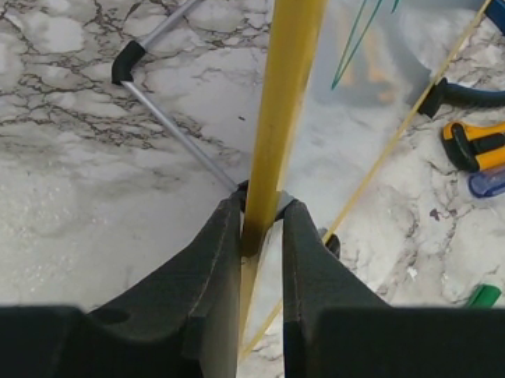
can u tell if the yellow utility knife is left or right of gripper
Reply in plain English. -> I'd say right.
Along the direction of approach, how far does the yellow utility knife lie ahead of the tips? Reply in plain English. -> Around 16.6 cm forward.
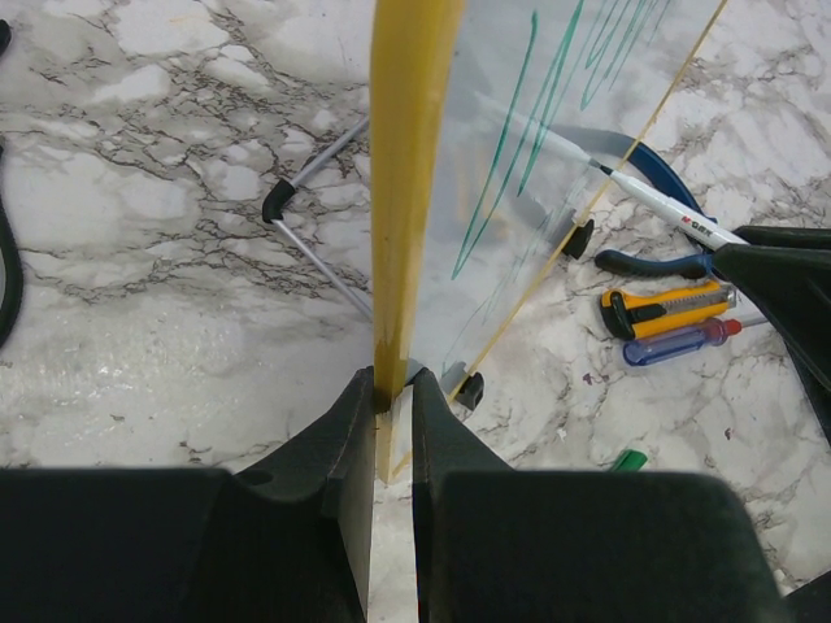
can u tell if the screwdriver seen at (714, 331) is left or right of gripper
Reply in plain English. -> I'd say right.
Along the direction of approach, how far does the screwdriver seen at (714, 331) lie ahead of the tips? Reply in plain English. -> Around 16.9 cm forward.
